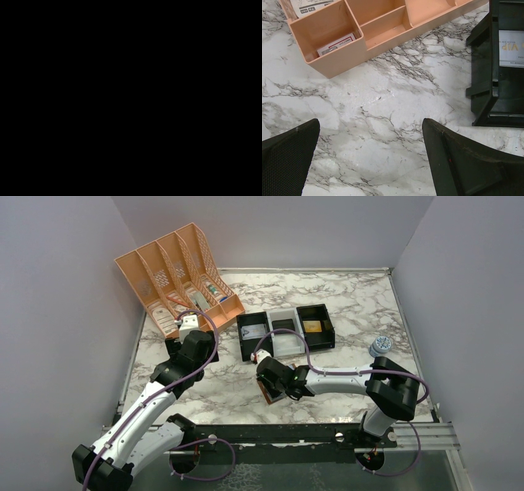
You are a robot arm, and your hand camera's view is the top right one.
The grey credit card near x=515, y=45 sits 32.0 centimeters from the camera.
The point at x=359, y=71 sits 31.3 centimeters from the camera.
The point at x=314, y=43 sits 28.9 centimeters from the camera.
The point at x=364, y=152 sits 29.6 centimeters from the camera.
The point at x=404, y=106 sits 30.9 centimeters from the camera.
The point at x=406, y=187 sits 29.2 centimeters from the camera.
